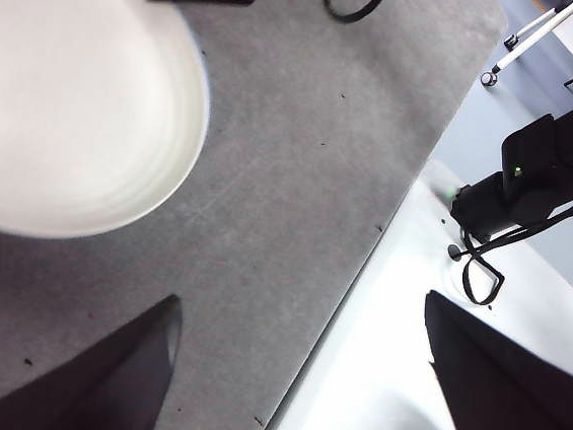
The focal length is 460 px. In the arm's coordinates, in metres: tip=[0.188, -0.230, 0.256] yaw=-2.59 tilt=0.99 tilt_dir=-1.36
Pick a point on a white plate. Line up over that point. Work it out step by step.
White plate: at (74, 93)
Spot straight below the gripper: (147, 409)
Offset right in the image ~ -0.091 m
Offset up in the image ~ 0.186 m
Image right, in the arm's axes = (cos(yaw), sin(yaw)) = (cos(-2.59), sin(-2.59)) = (-0.852, -0.524)
Image up, in the arm's axes = (-sin(yaw), cos(yaw)) = (0.524, -0.852)
Move = offset right * image right + offset up * image up = -0.091 * (-0.852, -0.524) + 0.186 * (0.524, -0.852) = (0.175, -0.111) m
Target = tip + move = (0.188, -0.230) + (0.175, -0.111) = (0.363, -0.341) m
Length of the move = sqrt(0.175**2 + (-0.111)**2) = 0.207 m
Lined up already (within 0.02 m)? 0.207 >= 0.02, so no
